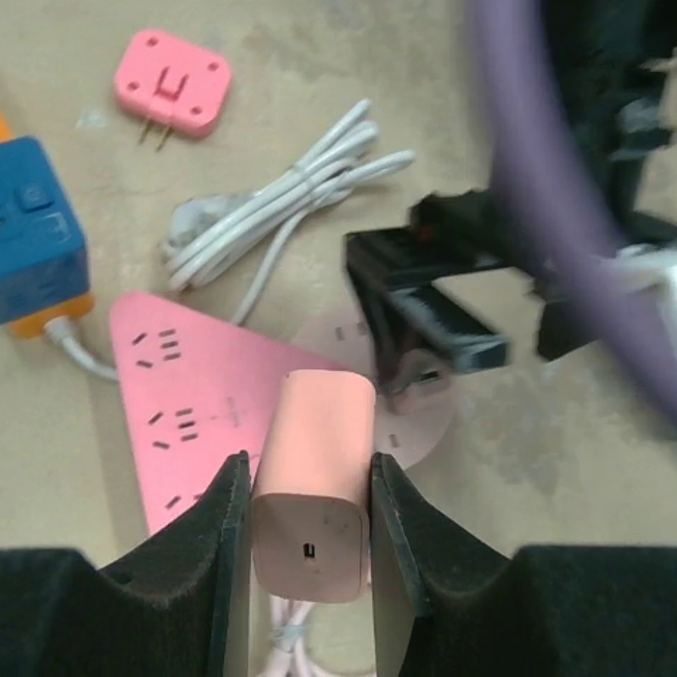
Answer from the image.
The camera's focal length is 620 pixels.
**Counting pixel rows from the top of the image, which of the pink triangular power strip or the pink USB charger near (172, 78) has the lower row index?**
the pink USB charger

**One person says the pink USB charger is left of the round pink socket in the camera view; another says right. Which word did the correct person use: left or right?**
left

**Suppose the robot spins its wrist half a turn around the camera's viewing axis. Would the pink USB charger then appear left or right of the round pink socket?**
right

**If we cropped this photo down to only its left half, would the pink triangular power strip still be in it?**
yes

**Pushing the pink triangular power strip rightward: does that bring it nearer the image centre?**
yes

